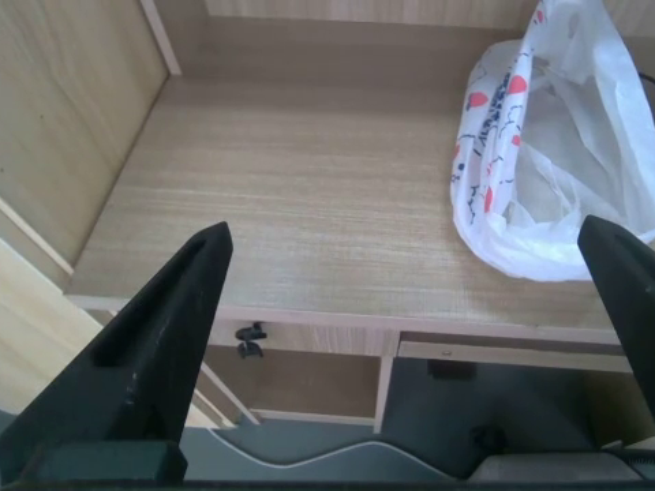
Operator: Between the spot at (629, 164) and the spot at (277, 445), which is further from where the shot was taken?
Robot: the spot at (277, 445)
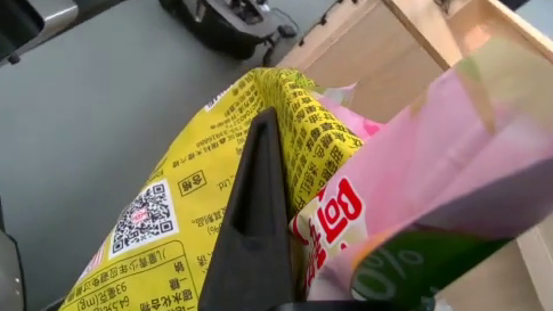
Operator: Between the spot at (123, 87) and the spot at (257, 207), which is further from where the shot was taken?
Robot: the spot at (123, 87)
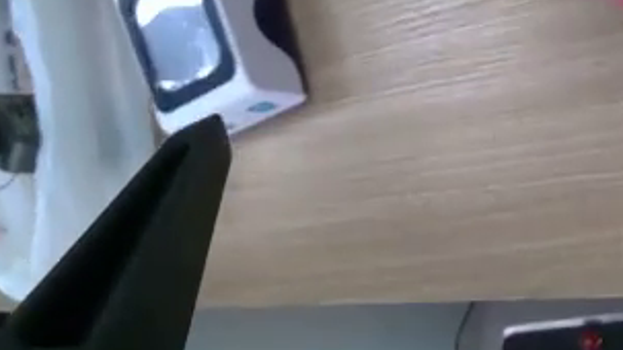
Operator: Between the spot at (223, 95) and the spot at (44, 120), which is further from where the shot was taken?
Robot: the spot at (44, 120)
